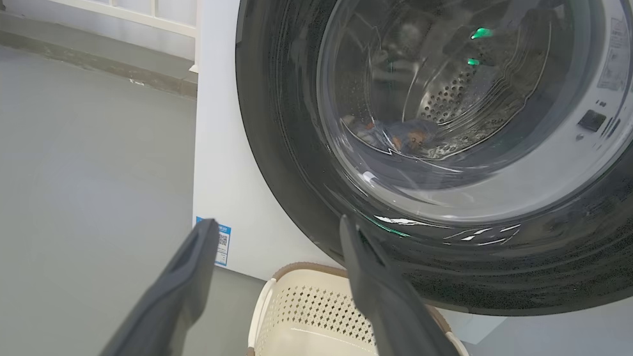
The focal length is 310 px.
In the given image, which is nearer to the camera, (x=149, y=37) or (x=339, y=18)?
(x=339, y=18)

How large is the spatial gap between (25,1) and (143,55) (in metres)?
0.51

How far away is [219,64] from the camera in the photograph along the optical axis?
1.138 feet

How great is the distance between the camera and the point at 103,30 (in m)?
1.02

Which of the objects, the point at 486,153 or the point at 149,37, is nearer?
the point at 486,153

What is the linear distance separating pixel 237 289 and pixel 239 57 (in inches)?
15.67

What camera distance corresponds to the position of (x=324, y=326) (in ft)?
1.69

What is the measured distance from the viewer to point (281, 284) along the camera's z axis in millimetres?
469

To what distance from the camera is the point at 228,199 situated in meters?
0.46

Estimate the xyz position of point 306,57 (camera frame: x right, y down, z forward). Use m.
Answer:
(-0.011, -0.132, 0.338)

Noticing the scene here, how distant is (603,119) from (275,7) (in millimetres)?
376

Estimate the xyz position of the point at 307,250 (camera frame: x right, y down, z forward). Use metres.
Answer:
(-0.014, 0.113, 0.488)

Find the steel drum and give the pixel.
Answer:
[455,95]

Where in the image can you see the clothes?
(404, 136)

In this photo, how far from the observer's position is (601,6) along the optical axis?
303 millimetres

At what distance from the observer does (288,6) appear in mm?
299

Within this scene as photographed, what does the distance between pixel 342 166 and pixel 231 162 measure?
0.15 m

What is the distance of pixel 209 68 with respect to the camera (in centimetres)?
35.0

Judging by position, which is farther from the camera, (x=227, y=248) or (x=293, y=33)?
(x=227, y=248)
